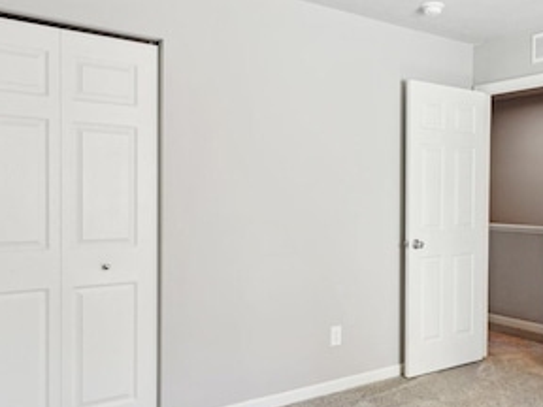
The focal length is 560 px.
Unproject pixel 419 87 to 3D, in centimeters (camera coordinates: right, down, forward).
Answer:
(104, -81, 376)

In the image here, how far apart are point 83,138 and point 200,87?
649 mm

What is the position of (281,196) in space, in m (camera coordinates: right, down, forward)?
(0.08, -0.04, 3.39)

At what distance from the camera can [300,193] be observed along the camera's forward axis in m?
3.45

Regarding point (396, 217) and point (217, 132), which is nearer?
point (217, 132)

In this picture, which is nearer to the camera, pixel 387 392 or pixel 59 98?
pixel 59 98

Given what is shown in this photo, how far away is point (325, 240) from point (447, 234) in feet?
3.32

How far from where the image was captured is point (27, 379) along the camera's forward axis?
2.81 m

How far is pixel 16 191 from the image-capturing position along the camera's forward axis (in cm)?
278

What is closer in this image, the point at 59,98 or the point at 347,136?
the point at 59,98

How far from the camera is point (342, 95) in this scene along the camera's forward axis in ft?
11.8

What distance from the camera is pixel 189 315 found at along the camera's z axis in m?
3.13

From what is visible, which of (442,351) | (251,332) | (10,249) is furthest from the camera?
(442,351)

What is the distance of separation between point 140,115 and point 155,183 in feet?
1.17

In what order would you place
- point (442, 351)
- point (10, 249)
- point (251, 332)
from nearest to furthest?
point (10, 249), point (251, 332), point (442, 351)

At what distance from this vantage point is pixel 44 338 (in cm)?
285

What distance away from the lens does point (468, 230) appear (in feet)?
13.2

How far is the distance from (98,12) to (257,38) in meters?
0.85

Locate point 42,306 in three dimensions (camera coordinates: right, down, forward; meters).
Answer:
(-1.04, 0.48, 2.84)

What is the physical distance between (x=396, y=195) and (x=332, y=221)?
575 millimetres

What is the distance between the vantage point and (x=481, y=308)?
4.10m

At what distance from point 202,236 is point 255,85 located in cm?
92

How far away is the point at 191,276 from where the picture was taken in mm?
3131
